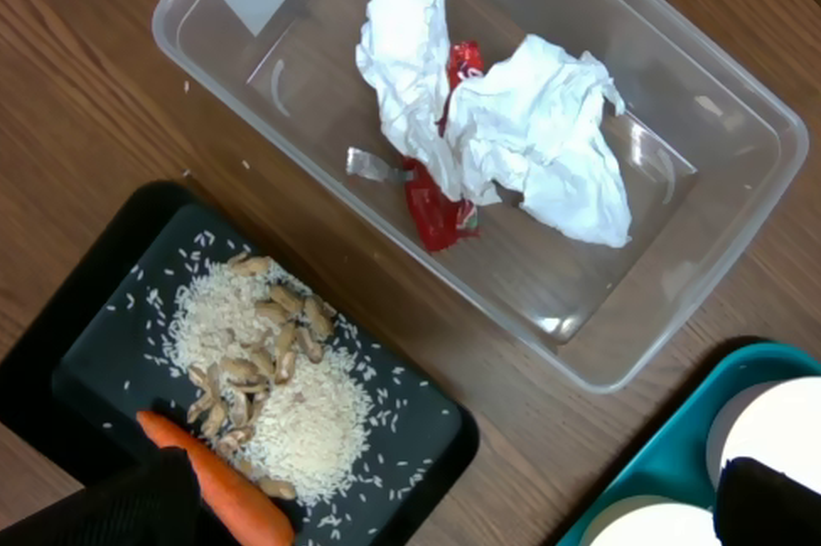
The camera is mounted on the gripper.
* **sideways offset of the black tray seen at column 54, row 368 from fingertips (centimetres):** 27.7 left
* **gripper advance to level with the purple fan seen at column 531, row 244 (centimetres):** not in view
